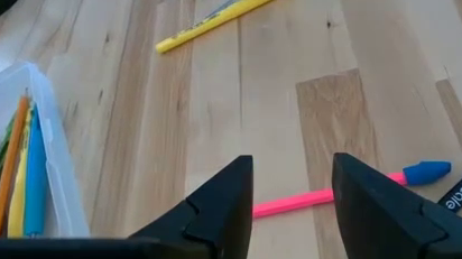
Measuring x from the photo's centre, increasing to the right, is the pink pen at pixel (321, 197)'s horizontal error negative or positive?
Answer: positive
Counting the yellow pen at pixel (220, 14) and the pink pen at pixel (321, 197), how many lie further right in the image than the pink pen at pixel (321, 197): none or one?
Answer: none
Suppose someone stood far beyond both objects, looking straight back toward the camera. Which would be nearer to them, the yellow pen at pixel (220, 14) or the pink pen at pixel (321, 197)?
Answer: the yellow pen
